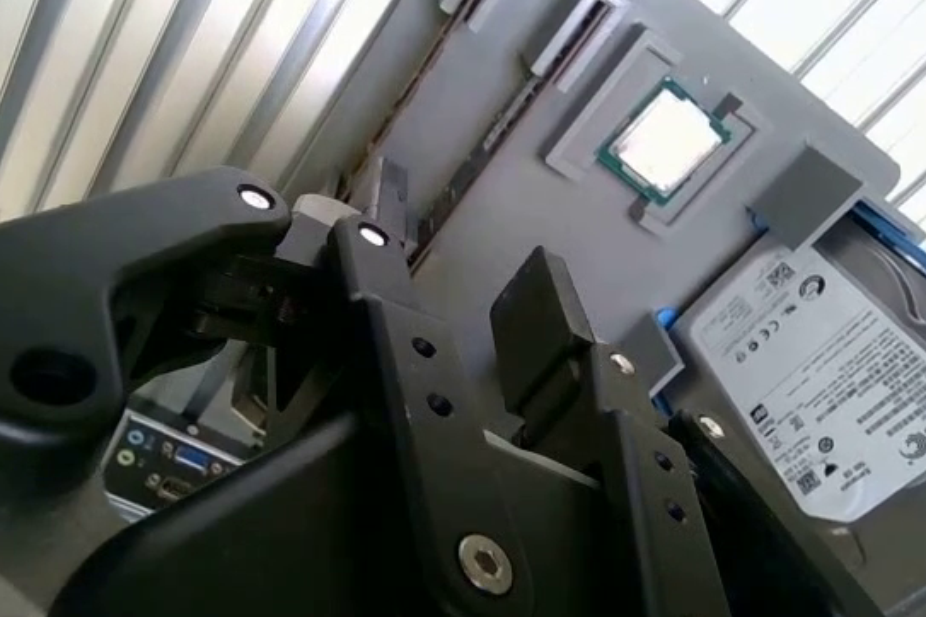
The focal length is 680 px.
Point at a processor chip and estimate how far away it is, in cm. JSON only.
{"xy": [669, 135], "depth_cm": 24.6}
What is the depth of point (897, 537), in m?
0.182
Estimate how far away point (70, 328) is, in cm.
6.6
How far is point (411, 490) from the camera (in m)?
0.066
